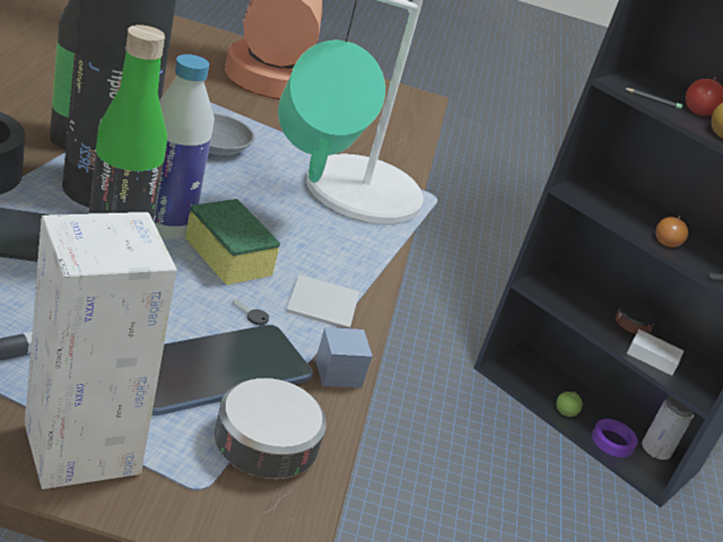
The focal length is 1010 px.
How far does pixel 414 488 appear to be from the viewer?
2108 millimetres

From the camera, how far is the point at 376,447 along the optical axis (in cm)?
218.2

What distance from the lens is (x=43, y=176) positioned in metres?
1.053

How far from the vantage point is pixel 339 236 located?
3.604 feet

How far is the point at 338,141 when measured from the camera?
0.973 metres

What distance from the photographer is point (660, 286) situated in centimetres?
232.5

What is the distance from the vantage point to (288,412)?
792mm

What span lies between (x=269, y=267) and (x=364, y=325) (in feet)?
0.362

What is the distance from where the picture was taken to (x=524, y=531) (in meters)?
2.084

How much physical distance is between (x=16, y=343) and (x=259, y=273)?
0.849 feet

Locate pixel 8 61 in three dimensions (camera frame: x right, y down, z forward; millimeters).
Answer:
(-441, -262, 1256)

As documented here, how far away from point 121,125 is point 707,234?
1661 millimetres

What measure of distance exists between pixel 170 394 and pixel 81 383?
15.0cm

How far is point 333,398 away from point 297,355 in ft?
0.172

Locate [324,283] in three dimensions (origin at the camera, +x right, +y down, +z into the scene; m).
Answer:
(-0.037, 0.013, 1.008)

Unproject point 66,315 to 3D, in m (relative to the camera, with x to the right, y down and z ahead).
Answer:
(-0.186, 0.028, 0.632)

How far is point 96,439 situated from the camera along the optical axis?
27.88 inches
